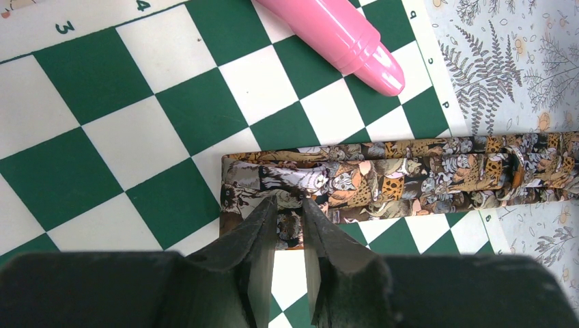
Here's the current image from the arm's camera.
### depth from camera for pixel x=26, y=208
About 13.2 centimetres.

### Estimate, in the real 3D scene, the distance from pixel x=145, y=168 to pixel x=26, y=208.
About 5.2 centimetres.

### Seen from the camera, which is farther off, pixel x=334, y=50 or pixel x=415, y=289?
Pixel x=334, y=50.

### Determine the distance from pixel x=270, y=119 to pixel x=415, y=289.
About 15.4 centimetres.

